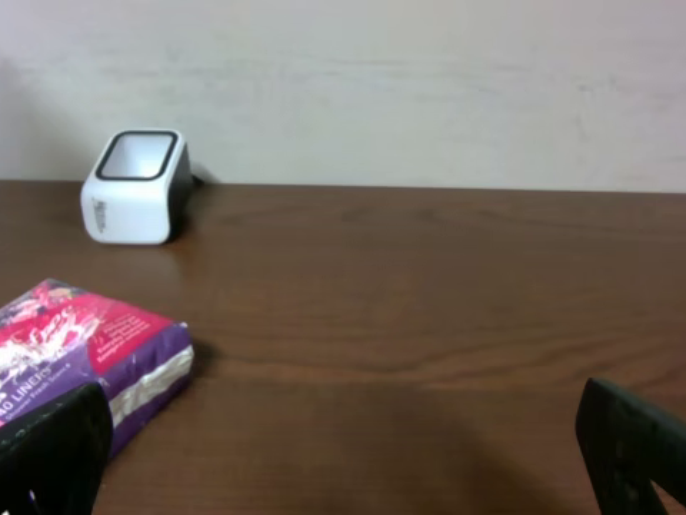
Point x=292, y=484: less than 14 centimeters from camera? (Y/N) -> N
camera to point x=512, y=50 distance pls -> Around 51.4 centimeters.
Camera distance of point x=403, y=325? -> Roughly 36.8 centimeters.
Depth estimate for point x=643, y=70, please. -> Close to 52.1 centimeters.
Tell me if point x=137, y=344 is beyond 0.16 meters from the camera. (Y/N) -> Y
